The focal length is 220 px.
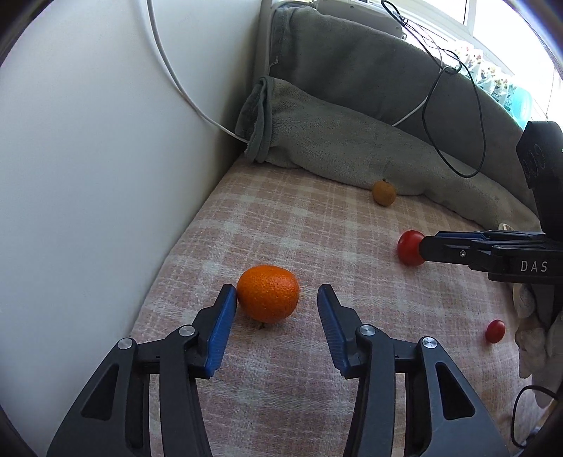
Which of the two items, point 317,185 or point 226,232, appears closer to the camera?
point 226,232

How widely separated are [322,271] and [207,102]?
0.169 metres

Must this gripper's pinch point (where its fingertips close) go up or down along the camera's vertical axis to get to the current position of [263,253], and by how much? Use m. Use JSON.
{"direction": "up", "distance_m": 0.020}

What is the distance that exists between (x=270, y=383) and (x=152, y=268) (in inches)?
4.40

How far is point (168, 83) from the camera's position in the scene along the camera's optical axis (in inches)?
3.85

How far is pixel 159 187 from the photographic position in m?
0.130

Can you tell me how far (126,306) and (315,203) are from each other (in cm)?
18.3

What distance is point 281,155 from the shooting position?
22.7 cm

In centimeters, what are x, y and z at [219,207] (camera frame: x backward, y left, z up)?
(-18.8, 5.2, 2.4)

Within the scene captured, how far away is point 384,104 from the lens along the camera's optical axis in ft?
0.727

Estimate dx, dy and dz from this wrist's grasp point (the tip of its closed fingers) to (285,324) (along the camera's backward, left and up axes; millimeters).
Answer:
(4, -6, -22)

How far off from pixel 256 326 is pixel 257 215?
0.312ft

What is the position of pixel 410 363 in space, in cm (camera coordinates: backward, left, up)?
(-5.7, -4.8, -4.7)

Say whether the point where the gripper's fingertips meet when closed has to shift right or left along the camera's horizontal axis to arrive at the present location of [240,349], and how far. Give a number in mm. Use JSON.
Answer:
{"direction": "left", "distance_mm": 21}

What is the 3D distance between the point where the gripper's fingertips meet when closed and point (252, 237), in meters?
0.055

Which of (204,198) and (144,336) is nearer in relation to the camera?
(144,336)

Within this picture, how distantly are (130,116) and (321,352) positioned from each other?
0.172m

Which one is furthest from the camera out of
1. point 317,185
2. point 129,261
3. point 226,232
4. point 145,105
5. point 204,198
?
point 317,185

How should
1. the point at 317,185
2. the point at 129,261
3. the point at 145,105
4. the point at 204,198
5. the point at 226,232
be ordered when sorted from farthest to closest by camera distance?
the point at 317,185 → the point at 204,198 → the point at 226,232 → the point at 129,261 → the point at 145,105

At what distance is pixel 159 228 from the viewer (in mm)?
140

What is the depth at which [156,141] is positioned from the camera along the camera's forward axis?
0.111 meters

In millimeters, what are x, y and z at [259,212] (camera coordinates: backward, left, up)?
(-188, 16, 19)

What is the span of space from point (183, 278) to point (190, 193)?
0.253 feet

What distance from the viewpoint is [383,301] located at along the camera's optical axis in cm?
14.4

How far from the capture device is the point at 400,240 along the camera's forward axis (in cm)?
17.2

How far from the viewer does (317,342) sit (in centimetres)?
12.0

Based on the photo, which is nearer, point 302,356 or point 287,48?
point 302,356
